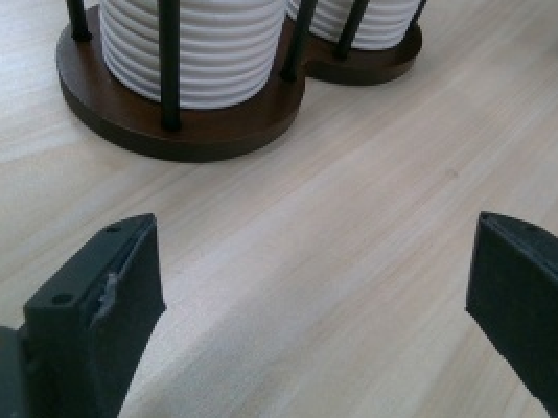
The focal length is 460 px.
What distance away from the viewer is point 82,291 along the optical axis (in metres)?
0.067

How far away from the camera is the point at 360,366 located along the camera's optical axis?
0.467ft

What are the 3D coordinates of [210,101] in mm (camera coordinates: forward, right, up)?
(180, -27, 43)

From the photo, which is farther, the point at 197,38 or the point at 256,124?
the point at 256,124

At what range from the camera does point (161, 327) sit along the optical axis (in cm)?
13.5

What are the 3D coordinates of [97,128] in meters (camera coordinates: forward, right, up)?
(0.174, -0.070, 0.031)

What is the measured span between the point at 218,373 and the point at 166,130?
91 millimetres

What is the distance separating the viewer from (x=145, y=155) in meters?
0.175

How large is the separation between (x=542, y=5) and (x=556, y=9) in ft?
0.043

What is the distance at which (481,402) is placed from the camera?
144 millimetres

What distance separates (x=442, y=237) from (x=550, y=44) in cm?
23.6

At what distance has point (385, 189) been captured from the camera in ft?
0.642

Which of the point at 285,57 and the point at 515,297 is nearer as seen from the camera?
the point at 515,297

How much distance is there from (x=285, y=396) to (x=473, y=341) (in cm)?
7.1

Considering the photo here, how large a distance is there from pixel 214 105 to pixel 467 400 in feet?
0.456

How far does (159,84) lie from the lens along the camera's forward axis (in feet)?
0.517

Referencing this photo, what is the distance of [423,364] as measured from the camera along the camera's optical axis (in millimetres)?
148

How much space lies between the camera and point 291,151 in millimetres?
196

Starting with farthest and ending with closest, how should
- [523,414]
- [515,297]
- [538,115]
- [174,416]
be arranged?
[538,115]
[523,414]
[174,416]
[515,297]

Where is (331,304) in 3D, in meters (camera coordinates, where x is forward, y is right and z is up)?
(0.154, 0.018, -0.032)

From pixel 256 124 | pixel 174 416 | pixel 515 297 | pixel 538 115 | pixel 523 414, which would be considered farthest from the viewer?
pixel 538 115

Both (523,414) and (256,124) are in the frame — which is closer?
(523,414)

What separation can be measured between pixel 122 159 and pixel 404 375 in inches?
4.94
